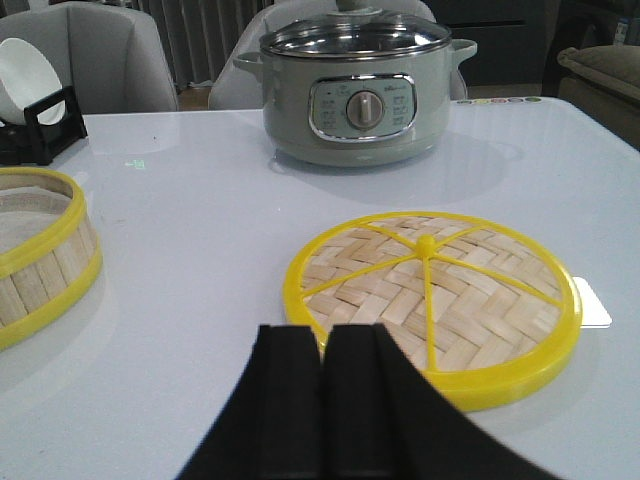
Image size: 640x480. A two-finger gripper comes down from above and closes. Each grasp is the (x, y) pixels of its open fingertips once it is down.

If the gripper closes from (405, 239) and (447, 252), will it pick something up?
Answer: Yes

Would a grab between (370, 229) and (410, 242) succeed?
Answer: No

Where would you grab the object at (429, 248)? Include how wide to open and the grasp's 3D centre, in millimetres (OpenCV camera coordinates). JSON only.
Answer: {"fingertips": [[401, 243], [447, 256]], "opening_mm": 36, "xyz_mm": [82, 16, 374]}

